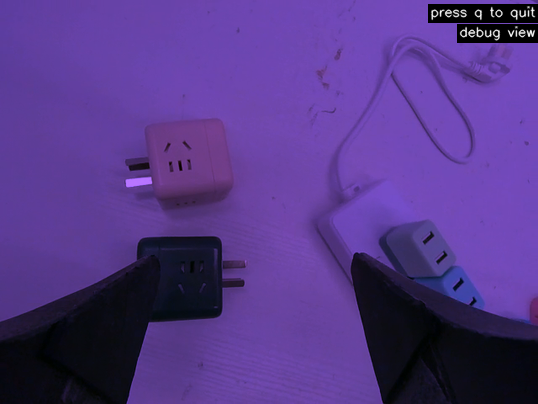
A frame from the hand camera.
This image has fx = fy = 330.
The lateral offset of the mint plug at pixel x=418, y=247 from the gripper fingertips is 12.3 cm to the right.
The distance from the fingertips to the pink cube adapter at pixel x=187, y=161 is 11.5 cm.
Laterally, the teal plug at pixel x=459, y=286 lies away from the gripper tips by 15.9 cm to the right.
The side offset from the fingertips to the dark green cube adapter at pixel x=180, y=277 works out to 5.4 cm to the left.
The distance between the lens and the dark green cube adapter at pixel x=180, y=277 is 21.9 cm.
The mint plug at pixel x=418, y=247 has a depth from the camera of 25.8 cm.
